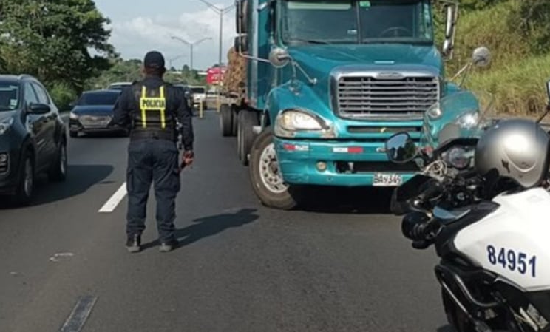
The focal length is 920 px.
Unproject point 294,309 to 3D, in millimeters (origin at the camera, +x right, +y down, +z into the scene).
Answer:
(139, 1032, 6705)

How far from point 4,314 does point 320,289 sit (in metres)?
2.44

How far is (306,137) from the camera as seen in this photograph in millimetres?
10474

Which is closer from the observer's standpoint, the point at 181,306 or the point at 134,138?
the point at 181,306

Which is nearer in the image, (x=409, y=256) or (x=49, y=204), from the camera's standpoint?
(x=409, y=256)

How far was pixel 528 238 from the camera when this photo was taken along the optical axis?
12.9 ft

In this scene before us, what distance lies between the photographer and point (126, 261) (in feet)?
27.1

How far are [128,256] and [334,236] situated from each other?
2319 millimetres

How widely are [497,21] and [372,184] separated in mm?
21308

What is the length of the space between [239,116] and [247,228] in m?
7.14

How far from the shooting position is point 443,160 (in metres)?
4.90

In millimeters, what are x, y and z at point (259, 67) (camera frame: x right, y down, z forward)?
(-224, -1454, 13645)

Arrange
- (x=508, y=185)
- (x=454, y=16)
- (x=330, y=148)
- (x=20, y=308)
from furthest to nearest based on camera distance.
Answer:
(x=454, y=16) → (x=330, y=148) → (x=20, y=308) → (x=508, y=185)

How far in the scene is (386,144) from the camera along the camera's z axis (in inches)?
204

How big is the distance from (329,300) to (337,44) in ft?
18.4

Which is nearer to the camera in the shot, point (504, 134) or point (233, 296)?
point (504, 134)

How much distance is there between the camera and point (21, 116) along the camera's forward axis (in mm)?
11969

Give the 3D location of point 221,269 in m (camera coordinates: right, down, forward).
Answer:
(-0.47, 0.90, 8.02)

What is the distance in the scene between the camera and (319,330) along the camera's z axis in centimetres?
618

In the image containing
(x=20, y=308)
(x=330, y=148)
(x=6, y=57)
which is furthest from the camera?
(x=6, y=57)

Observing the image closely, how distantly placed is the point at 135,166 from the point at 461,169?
180 inches

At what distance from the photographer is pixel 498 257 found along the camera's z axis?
13.4ft

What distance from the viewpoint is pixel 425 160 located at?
507 cm
